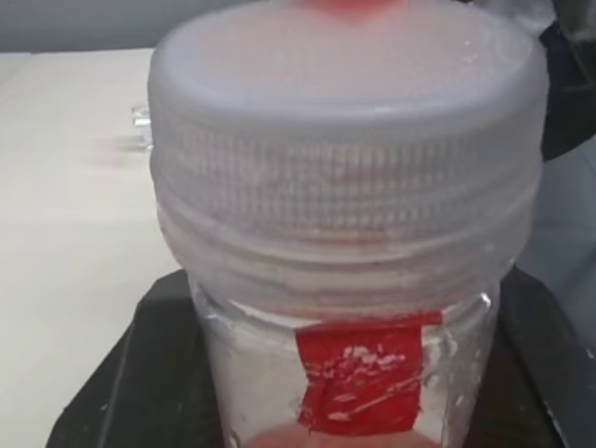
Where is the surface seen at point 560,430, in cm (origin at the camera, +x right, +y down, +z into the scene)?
(2.3, 1.8, 5.7)

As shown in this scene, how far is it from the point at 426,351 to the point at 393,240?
1.4 cm

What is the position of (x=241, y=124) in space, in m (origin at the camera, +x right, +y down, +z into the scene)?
(-0.004, -0.008, 0.051)

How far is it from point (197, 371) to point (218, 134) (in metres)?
0.026

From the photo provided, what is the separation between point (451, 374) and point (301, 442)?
0.055 ft

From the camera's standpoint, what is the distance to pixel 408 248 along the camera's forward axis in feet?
0.175

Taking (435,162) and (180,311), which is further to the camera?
(180,311)

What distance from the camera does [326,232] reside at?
0.171 feet

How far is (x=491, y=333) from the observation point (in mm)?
68

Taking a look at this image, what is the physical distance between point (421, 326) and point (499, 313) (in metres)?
0.015

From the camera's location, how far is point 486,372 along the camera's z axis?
70 mm

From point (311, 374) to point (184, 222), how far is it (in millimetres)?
18

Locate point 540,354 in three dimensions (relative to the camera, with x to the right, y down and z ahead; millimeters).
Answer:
(24, 13, 64)

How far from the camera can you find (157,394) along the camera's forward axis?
0.203 ft

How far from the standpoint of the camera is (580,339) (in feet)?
0.220

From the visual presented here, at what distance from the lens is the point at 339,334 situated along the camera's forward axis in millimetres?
58

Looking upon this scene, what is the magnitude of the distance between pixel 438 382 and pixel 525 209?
0.018 m

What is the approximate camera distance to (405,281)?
5.5 centimetres

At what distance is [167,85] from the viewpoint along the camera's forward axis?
0.055 m
